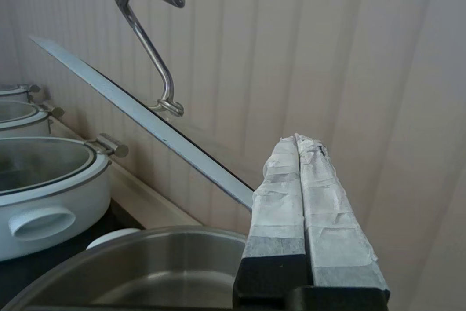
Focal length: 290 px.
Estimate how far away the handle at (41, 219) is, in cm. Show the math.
Physical size ≈ 4.8 cm
Edge pixels: (39, 208), (45, 237)
Size in pixels = √((45 − 39)² + (237 − 208)²) = 30 px
Distance from the camera = focal length × physical size / size in pixels = 290 × 4.8 / 30 = 46.4 cm
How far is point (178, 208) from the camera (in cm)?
63.8
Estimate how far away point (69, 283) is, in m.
0.326
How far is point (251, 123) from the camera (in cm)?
44.2
